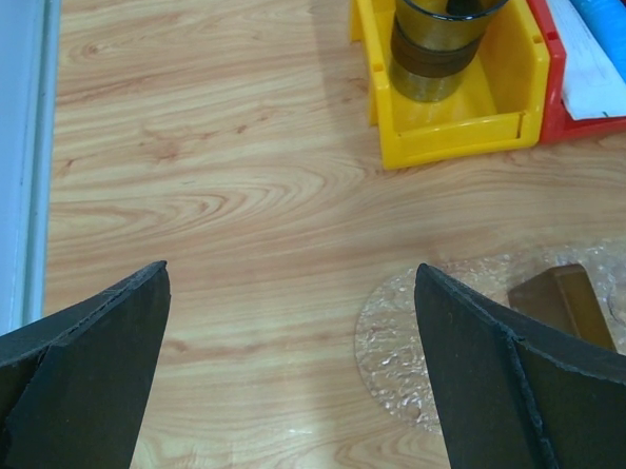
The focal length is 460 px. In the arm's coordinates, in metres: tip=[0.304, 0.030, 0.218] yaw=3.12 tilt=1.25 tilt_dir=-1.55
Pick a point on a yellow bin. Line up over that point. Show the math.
Yellow bin: at (483, 120)
Going straight down, the gripper lands at: (326, 340)
Error right in the image ≈ 0.122 m
Error up in the image ≈ 0.154 m
Image right, in the arm's axes = (cos(yaw), sin(yaw)) = (cos(3.12), sin(3.12)) = (-1.000, 0.022)
Image up, in the arm's axes = (-sin(yaw), cos(yaw)) = (-0.022, -1.000)
Move = error right × image right + error up × image up = 0.122 × (-1.000, 0.022) + 0.154 × (-0.022, -1.000) = (-0.125, -0.151) m
Target = tip + move = (0.304, 0.030) + (-0.125, -0.151) = (0.179, -0.121) m
Distance to move = √((-0.125)² + (-0.151)²) = 0.196 m
Lined up before moving (within 0.02 m)? 0.196 ≥ 0.02, so no
